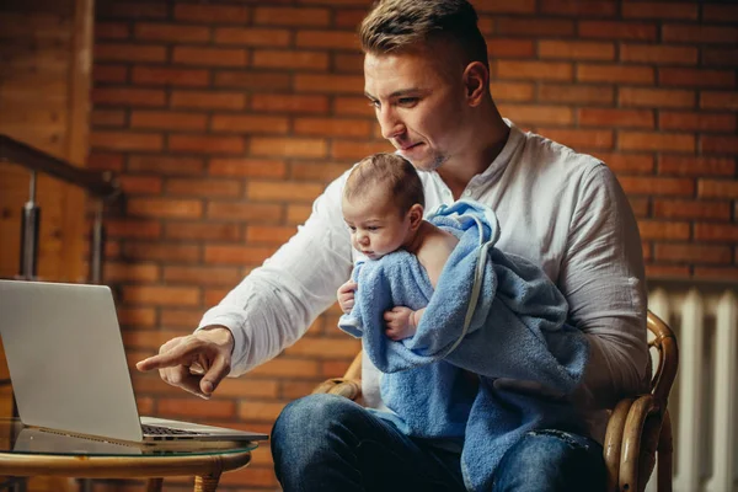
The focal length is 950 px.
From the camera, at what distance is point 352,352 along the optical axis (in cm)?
318

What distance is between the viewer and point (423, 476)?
4.90 ft

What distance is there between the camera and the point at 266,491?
3.17 metres

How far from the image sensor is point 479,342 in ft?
4.51

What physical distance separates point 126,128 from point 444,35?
189 centimetres

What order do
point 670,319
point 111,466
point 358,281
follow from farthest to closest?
point 670,319 → point 358,281 → point 111,466

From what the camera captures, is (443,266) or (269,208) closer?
(443,266)

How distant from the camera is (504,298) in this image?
140 centimetres

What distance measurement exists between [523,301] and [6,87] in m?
2.58

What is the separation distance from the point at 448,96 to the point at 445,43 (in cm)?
9

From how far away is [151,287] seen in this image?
322 centimetres

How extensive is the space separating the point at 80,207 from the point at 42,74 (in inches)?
19.4

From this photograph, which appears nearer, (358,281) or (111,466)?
(111,466)

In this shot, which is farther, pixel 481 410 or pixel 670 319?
pixel 670 319

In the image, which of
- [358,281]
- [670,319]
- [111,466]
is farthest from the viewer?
[670,319]

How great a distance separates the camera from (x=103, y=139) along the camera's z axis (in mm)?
3242

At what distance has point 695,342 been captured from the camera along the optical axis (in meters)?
2.98

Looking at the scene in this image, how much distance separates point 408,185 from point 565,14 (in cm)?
203

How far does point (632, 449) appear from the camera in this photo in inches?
51.6

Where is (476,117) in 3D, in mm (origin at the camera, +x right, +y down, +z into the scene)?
(192, -230, 1690)

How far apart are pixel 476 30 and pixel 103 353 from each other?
874 mm

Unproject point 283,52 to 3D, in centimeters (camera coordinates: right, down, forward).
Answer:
(-29, -66, 325)

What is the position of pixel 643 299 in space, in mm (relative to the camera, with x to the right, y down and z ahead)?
(456, 89, 1571)
